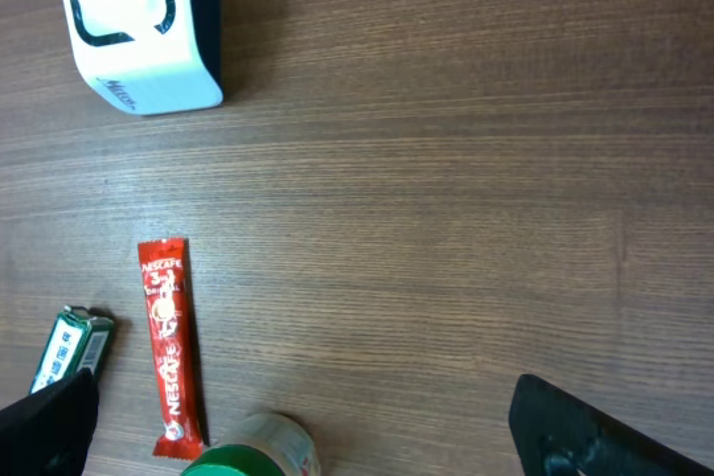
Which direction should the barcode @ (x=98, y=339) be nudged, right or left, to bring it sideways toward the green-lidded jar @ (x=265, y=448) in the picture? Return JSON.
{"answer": "right"}
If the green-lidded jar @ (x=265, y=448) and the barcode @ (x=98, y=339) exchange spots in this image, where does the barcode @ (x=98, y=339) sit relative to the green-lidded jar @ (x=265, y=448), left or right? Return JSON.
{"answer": "right"}
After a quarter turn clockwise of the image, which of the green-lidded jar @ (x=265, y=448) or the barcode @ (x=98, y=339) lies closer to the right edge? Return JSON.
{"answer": "the barcode"}
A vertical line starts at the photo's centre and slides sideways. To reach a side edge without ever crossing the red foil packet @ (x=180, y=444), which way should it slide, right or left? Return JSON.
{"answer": "right"}
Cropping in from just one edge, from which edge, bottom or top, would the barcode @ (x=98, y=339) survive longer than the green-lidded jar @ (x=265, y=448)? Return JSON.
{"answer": "bottom"}
